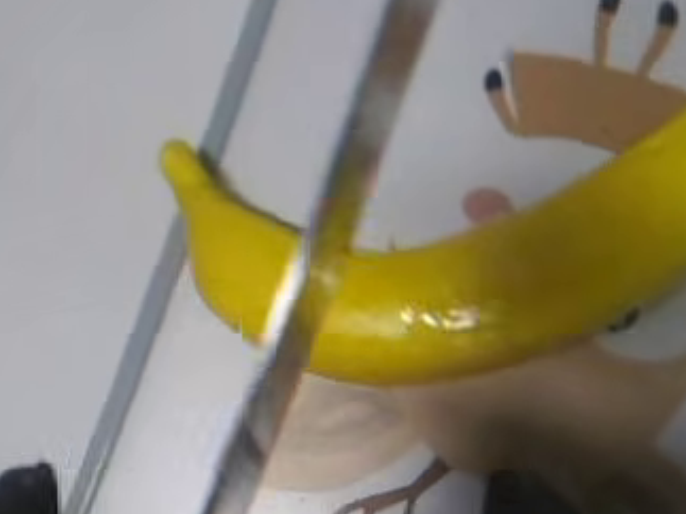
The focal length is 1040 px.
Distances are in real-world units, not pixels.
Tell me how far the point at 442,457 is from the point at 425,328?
0.148ft

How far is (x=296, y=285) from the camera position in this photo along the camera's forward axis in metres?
0.27

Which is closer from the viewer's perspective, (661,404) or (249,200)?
(661,404)

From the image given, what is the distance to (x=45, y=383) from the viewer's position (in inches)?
12.53

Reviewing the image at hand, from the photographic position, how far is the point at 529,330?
0.861ft

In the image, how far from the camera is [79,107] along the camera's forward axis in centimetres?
33.2

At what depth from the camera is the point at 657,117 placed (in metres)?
0.30

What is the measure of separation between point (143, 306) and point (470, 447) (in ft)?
0.34

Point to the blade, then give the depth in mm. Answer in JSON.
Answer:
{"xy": [381, 109], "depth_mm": 310}

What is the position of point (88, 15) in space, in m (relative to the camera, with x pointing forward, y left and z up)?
(0.336, 0.083, 0.079)

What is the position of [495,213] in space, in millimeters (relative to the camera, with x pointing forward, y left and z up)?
(301, -43, 12)

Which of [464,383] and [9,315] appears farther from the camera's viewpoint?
[9,315]

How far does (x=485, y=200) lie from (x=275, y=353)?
7.5cm

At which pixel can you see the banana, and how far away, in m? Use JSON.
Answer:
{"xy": [519, 268], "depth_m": 0.262}

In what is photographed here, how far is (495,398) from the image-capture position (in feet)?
0.95

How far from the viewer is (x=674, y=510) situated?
27.8cm

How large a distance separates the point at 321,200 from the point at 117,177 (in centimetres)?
6.7

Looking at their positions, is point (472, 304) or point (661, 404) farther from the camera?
point (661, 404)

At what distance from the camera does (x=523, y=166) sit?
30.2 cm
